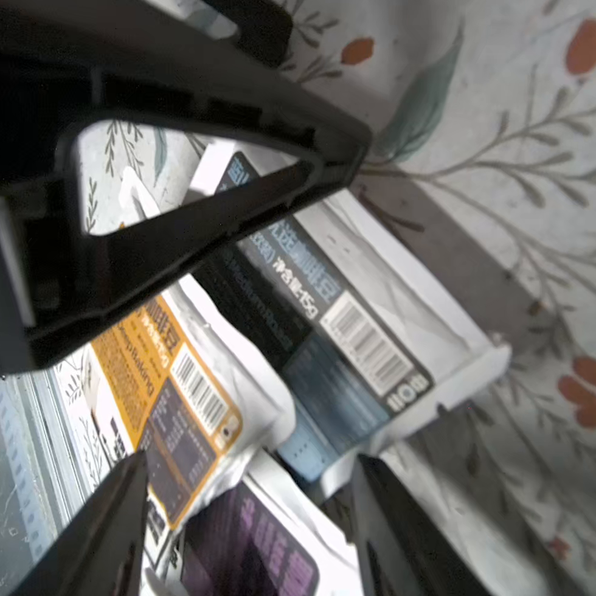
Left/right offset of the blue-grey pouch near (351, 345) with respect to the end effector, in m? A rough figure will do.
0.02 m to the right
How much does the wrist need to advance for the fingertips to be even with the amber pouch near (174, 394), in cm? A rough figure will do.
3 cm
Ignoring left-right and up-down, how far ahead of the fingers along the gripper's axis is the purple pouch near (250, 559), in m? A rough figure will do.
0.01 m
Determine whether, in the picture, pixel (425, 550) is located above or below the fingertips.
Below
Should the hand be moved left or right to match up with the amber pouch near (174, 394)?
Left
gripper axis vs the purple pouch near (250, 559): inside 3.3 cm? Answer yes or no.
No
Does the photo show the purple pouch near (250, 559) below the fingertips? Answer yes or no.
Yes
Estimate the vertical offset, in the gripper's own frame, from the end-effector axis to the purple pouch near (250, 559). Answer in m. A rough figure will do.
0.05 m down
